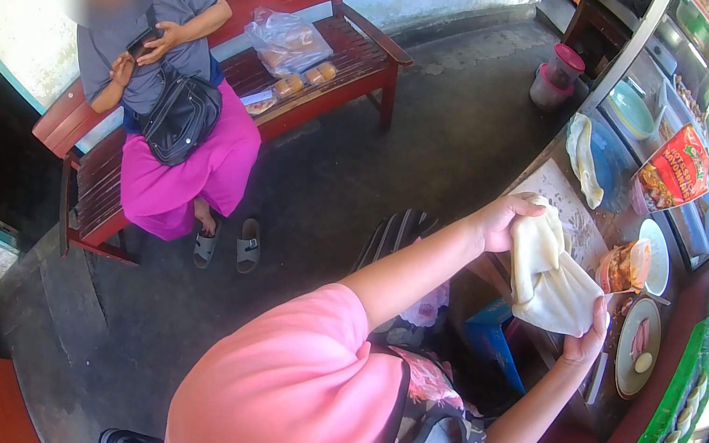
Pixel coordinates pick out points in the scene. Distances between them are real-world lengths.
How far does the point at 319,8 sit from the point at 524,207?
123.5cm

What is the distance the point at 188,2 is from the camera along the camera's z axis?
0.559 m

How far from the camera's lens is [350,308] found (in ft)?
1.076

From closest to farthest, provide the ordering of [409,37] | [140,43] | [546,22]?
[140,43] < [409,37] < [546,22]

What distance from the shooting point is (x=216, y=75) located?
0.791m

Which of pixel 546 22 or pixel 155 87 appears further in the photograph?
pixel 546 22

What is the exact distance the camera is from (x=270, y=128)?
3.002 ft

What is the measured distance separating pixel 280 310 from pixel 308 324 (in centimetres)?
3.9

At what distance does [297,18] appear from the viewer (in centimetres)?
84.2

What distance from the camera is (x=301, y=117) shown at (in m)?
0.979

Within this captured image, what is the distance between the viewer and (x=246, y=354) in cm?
18.5

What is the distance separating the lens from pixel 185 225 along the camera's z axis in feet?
2.997

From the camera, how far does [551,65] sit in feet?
3.801

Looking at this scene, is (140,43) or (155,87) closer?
(140,43)

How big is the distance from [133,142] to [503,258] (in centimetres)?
101.3

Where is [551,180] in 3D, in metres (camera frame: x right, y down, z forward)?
(0.360, -0.068, 0.432)

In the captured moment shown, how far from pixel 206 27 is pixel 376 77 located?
63.1 centimetres

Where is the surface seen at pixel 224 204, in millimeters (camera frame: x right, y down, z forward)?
(-448, -56, 926)

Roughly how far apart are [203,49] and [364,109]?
861 mm

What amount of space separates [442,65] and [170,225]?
1.636 m

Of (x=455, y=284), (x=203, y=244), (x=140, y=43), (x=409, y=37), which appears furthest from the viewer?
(x=409, y=37)

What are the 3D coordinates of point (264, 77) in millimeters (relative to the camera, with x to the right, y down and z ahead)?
(-338, -552, 971)
